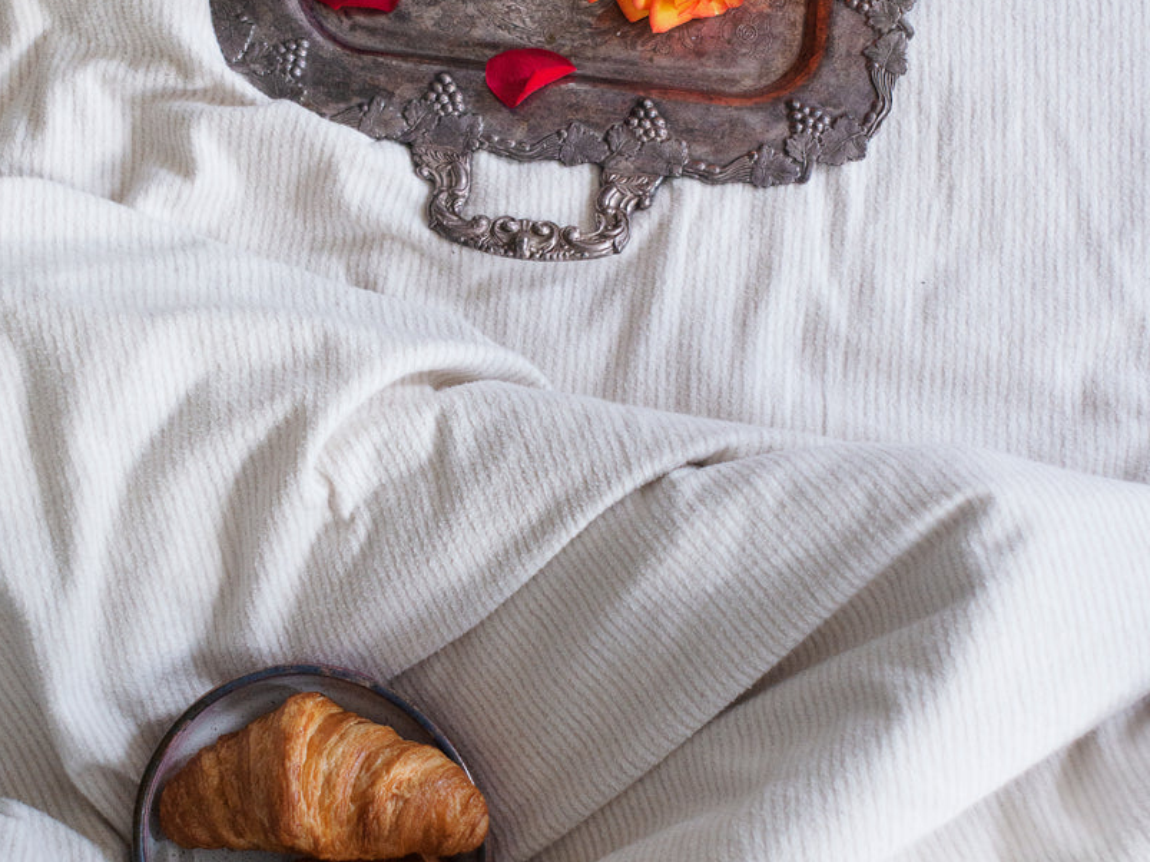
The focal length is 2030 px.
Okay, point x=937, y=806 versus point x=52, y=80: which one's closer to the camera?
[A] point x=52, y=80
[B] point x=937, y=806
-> [B] point x=937, y=806
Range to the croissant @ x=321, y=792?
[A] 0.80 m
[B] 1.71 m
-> [A] 0.80 m
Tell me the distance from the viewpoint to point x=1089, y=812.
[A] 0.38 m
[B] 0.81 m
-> [B] 0.81 m
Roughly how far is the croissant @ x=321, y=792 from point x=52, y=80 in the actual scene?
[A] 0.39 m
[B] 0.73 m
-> [A] 0.39 m
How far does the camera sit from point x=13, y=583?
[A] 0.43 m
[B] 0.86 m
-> [B] 0.86 m
